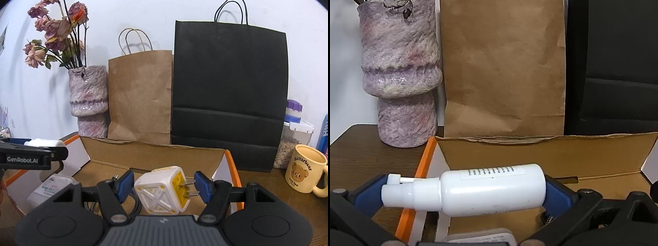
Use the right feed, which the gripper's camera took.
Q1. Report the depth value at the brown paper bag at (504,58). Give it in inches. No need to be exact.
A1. Estimated at 14 in.

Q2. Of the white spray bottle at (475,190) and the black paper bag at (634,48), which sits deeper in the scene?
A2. The black paper bag sits farther back.

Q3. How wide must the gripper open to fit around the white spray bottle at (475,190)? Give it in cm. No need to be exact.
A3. I'd put it at 3 cm.

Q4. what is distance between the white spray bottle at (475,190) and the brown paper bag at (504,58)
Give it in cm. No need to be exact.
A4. About 27 cm.

